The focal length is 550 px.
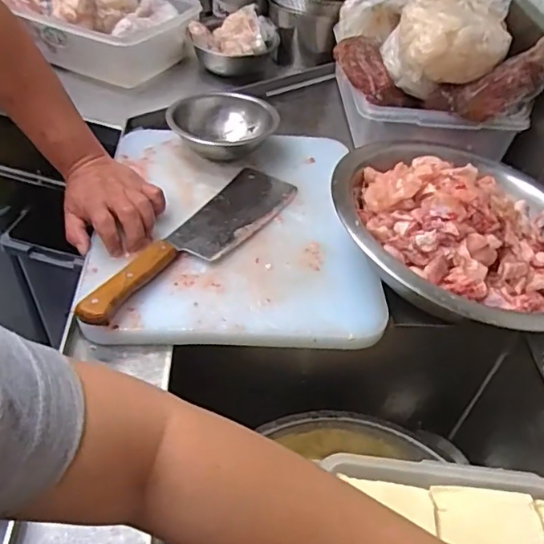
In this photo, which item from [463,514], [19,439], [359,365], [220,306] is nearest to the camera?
[19,439]

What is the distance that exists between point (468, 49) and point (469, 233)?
29.4 cm

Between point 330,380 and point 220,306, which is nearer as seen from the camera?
point 220,306

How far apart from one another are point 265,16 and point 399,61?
41.8 cm

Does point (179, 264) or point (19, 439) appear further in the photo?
point (179, 264)

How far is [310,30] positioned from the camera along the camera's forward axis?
1093mm

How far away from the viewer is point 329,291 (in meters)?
0.620

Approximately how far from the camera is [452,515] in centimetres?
41.1

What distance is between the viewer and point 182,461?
278mm

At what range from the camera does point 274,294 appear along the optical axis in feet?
2.034

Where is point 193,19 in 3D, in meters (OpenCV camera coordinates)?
(-0.153, -0.493, 1.067)

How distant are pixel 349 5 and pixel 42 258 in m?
0.781

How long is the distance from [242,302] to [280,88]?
58.7 centimetres

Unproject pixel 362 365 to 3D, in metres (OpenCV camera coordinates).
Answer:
(0.114, 0.118, 0.690)

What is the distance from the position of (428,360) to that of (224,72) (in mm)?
673

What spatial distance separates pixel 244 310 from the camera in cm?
60.3

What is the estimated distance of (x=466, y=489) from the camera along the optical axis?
42.2cm

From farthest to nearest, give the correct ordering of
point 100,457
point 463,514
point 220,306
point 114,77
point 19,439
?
point 114,77
point 220,306
point 463,514
point 100,457
point 19,439

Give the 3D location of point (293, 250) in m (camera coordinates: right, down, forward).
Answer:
(0.026, -0.026, 0.675)

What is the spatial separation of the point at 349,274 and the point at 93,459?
43.6cm

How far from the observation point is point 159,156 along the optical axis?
2.663 feet

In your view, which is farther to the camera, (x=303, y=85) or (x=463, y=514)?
(x=303, y=85)

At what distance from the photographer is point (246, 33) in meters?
1.042
